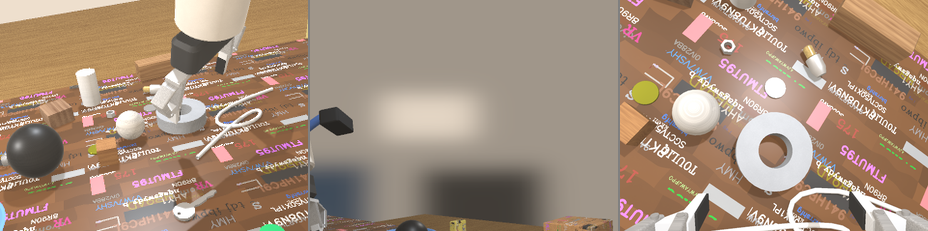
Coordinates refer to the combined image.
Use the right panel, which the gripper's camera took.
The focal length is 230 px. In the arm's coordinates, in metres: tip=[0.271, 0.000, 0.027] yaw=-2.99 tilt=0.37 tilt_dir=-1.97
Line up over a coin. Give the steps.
Coin: pixel (775, 87)
Going straight down, the gripper lands at: (765, 190)
Offset right in the picture ≈ 0.010 m
Offset up in the picture ≈ 0.103 m
Picture right, in the arm's axes = (cos(yaw), sin(yaw)) = (cos(-2.99), sin(-2.99)) = (-0.989, -0.151)
Picture up, in the arm's axes = (-sin(yaw), cos(yaw)) = (0.151, -0.989)
Move = offset right × picture right + offset up × picture up = 0.010 × (-0.989, -0.151) + 0.103 × (0.151, -0.989) = (0.006, -0.103) m
Goal = tip + move = (0.271, 0.000) + (0.006, -0.103) = (0.277, -0.103) m
Distance to move = √(0.006² + (-0.103)²) = 0.103 m
Lined up before the move (within 0.02 m)? 0.103 ≥ 0.02, so no
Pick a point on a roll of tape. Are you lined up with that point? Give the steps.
Roll of tape: pixel (792, 161)
Going straight down, the gripper lands at: (765, 190)
Offset right in the picture ≈ 0.022 m
Offset up in the picture ≈ 0.027 m
Picture right, in the arm's axes = (cos(yaw), sin(yaw)) = (cos(-2.99), sin(-2.99)) = (-0.989, -0.151)
Picture up, in the arm's axes = (-sin(yaw), cos(yaw)) = (0.151, -0.989)
Move = offset right × picture right + offset up × picture up = 0.022 × (-0.989, -0.151) + 0.027 × (0.151, -0.989) = (-0.018, -0.030) m
Goal = tip + move = (0.271, 0.000) + (-0.018, -0.030) = (0.253, -0.030) m
Distance to move = √((-0.018)² + (-0.030)²) = 0.035 m
Lined up (within 0.02 m)? 0.035 ≥ 0.02, so no
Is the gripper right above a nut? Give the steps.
Nut: pixel (728, 43)
Going straight down, the gripper lands at: (765, 190)
Offset right in the picture ≈ -0.039 m
Offset up in the picture ≈ 0.147 m
Picture right, in the arm's axes = (cos(yaw), sin(yaw)) = (cos(-2.99), sin(-2.99)) = (-0.989, -0.151)
Picture up, in the arm's axes = (-sin(yaw), cos(yaw)) = (0.151, -0.989)
Move = offset right × picture right + offset up × picture up = -0.039 × (-0.989, -0.151) + 0.147 × (0.151, -0.989) = (0.061, -0.139) m
Goal = tip + move = (0.271, 0.000) + (0.061, -0.139) = (0.332, -0.139) m
Distance to move = √(0.061² + (-0.139)²) = 0.152 m
Lined up (within 0.02 m)? 0.152 ≥ 0.02, so no
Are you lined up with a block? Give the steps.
Block: pixel (634, 125)
Going straight down, the gripper lands at: (765, 190)
Offset right in the picture ≈ -0.111 m
Offset up in the picture ≈ 0.056 m
Picture right, in the arm's axes = (cos(yaw), sin(yaw)) = (cos(-2.99), sin(-2.99)) = (-0.989, -0.151)
Picture up, in the arm's axes = (-sin(yaw), cos(yaw)) = (0.151, -0.989)
Move = offset right × picture right + offset up × picture up = -0.111 × (-0.989, -0.151) + 0.056 × (0.151, -0.989) = (0.118, -0.039) m
Goal = tip + move = (0.271, 0.000) + (0.118, -0.039) = (0.389, -0.039) m
Distance to move = √(0.118² + (-0.039)²) = 0.124 m
Lined up (within 0.02 m)? 0.124 ≥ 0.02, so no
